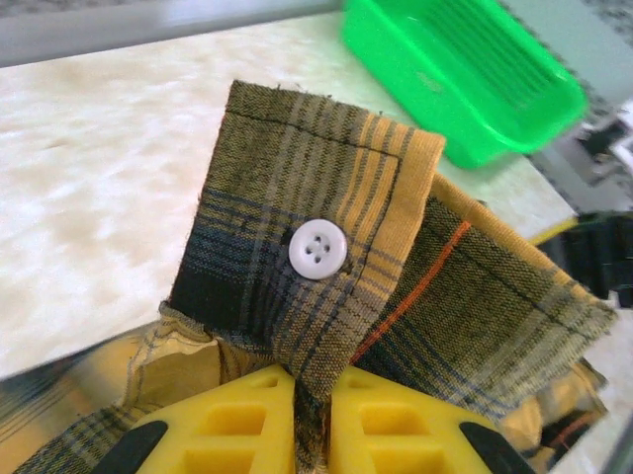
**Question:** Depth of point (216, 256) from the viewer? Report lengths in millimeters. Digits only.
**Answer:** 84

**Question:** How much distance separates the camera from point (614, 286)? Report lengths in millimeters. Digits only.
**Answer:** 214

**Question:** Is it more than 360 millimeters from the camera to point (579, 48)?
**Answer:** yes

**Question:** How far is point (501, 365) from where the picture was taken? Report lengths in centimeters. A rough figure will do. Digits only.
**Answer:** 7

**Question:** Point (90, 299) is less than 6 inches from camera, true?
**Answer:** no

